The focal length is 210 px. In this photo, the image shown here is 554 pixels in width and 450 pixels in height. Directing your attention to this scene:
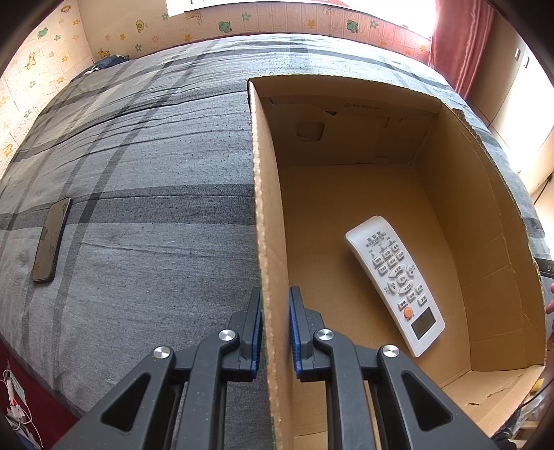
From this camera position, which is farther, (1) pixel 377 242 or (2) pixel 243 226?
(2) pixel 243 226

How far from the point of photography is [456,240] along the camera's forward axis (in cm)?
17.9

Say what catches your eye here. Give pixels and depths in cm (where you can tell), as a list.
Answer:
- phone (52,241)
- red curtain (461,42)
- white remote control (396,282): 15.9 cm
- open cardboard box (268,194)

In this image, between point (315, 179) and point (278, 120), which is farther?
point (315, 179)

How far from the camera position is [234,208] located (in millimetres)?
218

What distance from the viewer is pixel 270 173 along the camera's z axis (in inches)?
4.85

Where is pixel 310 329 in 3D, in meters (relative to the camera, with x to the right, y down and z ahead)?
(0.016, 0.038, 0.082)

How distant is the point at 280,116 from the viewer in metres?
0.181

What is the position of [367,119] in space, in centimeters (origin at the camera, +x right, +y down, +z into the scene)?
(10.1, -12.8, 18.5)

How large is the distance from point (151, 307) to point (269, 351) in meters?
0.155

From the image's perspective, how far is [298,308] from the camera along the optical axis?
9.6 centimetres

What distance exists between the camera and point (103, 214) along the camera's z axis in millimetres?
219

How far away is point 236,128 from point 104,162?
0.800 feet

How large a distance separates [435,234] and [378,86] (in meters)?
0.177

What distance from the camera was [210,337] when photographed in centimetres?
7.5

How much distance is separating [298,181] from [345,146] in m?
0.069

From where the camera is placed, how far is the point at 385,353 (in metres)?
0.063

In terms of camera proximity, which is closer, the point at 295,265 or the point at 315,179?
the point at 295,265
